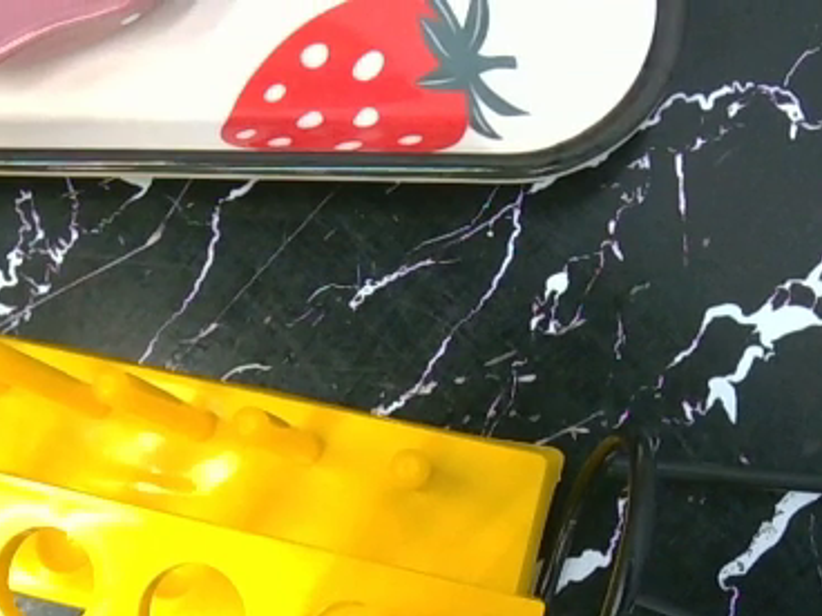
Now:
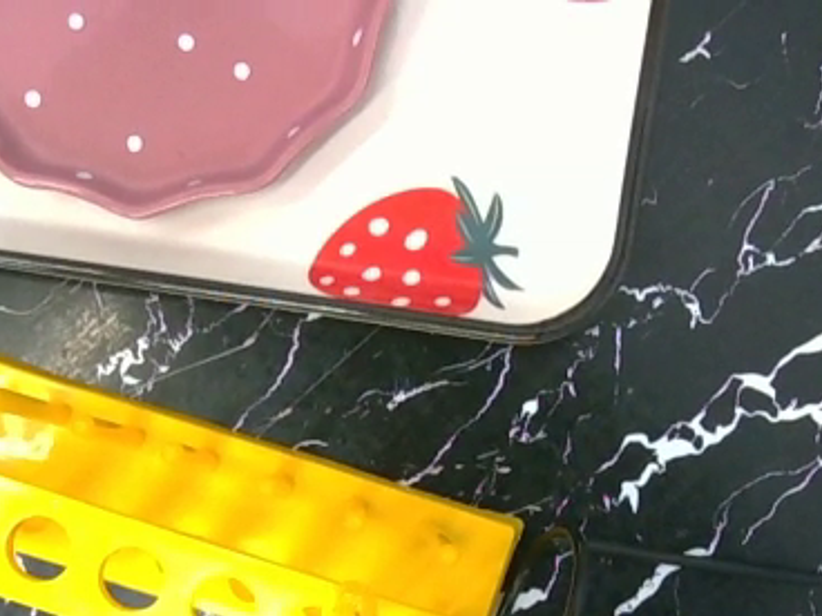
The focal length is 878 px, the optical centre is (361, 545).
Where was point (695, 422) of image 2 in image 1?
[814, 278]
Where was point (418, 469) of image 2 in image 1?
[401, 390]
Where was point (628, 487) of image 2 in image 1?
[719, 385]
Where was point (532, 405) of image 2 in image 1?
[560, 279]
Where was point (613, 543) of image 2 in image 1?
[701, 466]
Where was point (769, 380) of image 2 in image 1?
out of view
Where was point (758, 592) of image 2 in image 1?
out of view
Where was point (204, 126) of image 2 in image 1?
out of view
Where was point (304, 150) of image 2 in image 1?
out of view
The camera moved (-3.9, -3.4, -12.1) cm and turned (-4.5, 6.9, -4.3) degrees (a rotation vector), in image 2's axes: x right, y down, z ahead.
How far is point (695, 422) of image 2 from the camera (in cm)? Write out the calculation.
Match in image 1: (814, 278)
Lens distortion: small
Without the rotation = (814, 278) rotated by (4.5, -6.9, 4.3) degrees = (717, 248)
Parallax in y = 248 − 422 = -174 px
Pixels from centre = 248 − 545 = -297 px
Depth = (focal length × move down − pixels from centre × move ahead) ÷ parallax = (878 × (-3.4) − (-297) × (-12.1)) ÷ (-174) = (-2985.2 − 3593.7) ÷ (-174) = -6578.9 ÷ (-174) = 37.8 cm
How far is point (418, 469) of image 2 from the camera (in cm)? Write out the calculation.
Match in image 1: (401, 390)
Lens distortion: small
Without the rotation = (401, 390) rotated by (4.5, -6.9, 4.3) degrees = (309, 317)
Parallax in y = 317 − 469 = -152 px
Pixels from centre = 317 − 545 = -228 px
Depth = (focal length × move down − pixels from centre × move ahead) ÷ parallax = (878 × (-3.4) − (-228) × (-12.1)) ÷ (-152) = (-2985.2 − 2758.8) ÷ (-152) = -5744 ÷ (-152) = 37.8 cm
